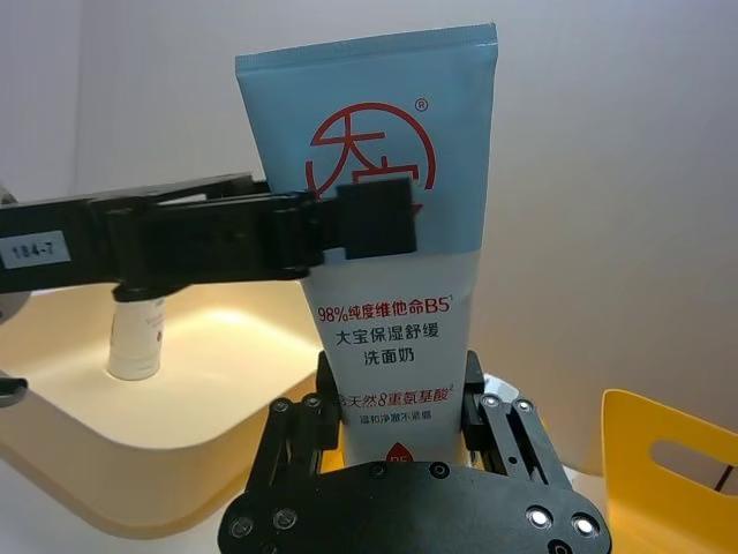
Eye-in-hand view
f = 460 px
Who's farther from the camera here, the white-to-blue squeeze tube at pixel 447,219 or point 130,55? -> point 130,55
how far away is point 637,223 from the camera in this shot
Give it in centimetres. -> 43.6 centimeters
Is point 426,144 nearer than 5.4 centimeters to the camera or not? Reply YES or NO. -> NO
